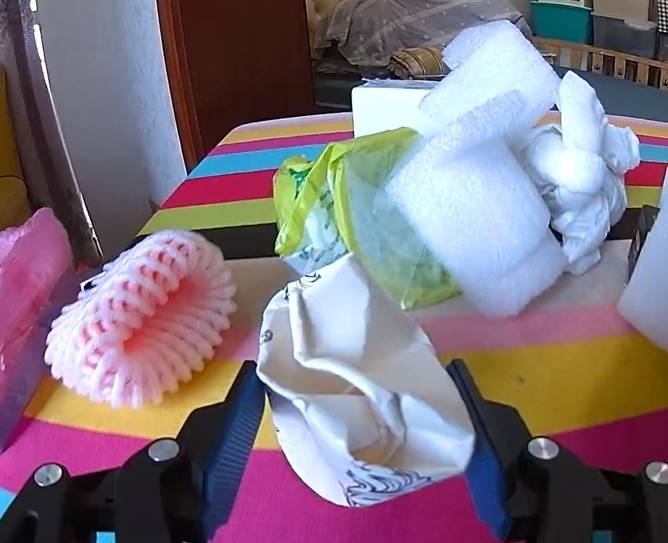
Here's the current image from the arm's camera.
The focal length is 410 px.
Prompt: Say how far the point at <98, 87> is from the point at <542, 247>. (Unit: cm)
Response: Approximately 149.2 cm.

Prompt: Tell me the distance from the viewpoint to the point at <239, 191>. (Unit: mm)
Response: Approximately 345 mm.

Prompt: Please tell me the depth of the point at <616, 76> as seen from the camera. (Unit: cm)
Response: Approximately 243.7 cm.

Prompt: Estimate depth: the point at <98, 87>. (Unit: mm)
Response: Approximately 1166 mm.

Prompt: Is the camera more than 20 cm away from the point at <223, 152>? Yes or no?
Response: Yes.

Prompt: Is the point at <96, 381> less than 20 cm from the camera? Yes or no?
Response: Yes.

